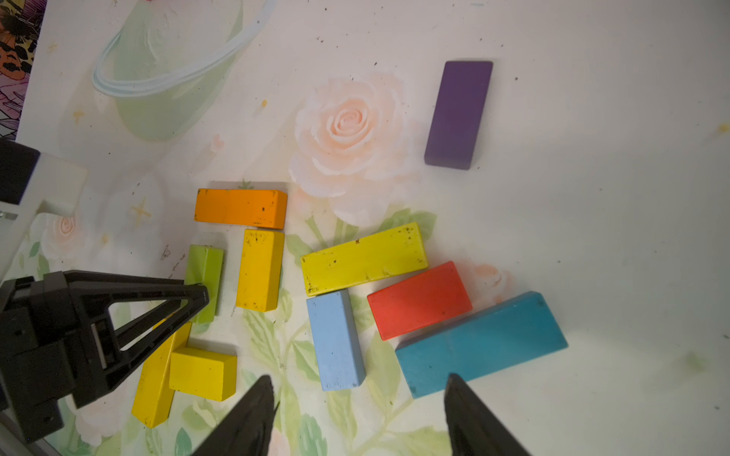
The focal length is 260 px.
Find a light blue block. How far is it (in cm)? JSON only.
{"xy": [335, 339], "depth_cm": 17.7}
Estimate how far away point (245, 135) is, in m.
0.235
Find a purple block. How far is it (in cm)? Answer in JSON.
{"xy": [458, 114], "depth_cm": 16.1}
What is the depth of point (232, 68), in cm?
24.6
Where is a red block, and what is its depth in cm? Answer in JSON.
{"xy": [418, 300], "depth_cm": 16.1}
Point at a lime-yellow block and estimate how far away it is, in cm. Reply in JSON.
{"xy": [364, 257], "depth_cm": 17.5}
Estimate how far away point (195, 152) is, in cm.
25.4
